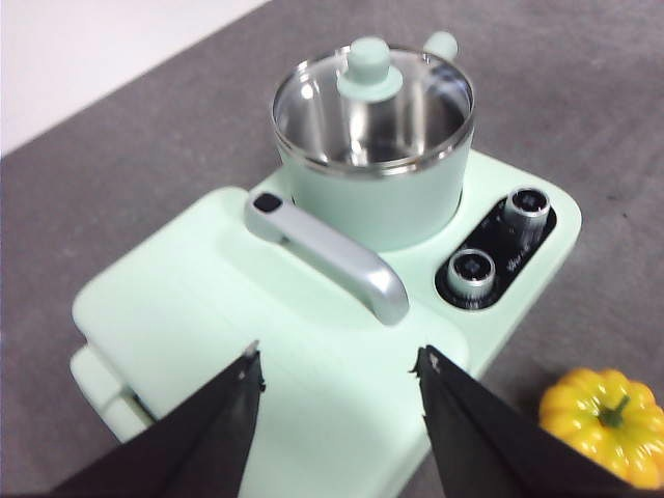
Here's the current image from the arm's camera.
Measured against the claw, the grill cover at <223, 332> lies left.
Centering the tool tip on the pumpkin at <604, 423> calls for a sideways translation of 16 centimetres right.
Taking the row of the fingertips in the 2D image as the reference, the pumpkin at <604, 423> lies below it.
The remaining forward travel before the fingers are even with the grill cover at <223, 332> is 17 centimetres.
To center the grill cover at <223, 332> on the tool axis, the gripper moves 8 centimetres left and 9 centimetres down.
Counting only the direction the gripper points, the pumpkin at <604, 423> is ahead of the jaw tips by 13 centimetres.
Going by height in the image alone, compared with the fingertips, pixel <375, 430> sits lower.
